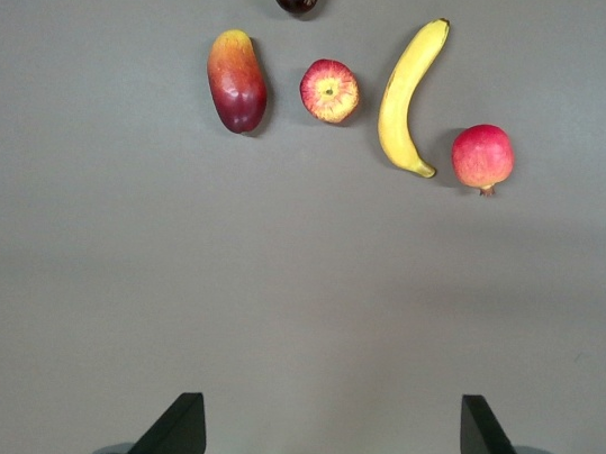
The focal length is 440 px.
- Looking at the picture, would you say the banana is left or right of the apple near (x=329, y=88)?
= right
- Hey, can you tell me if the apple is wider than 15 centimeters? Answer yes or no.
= No.
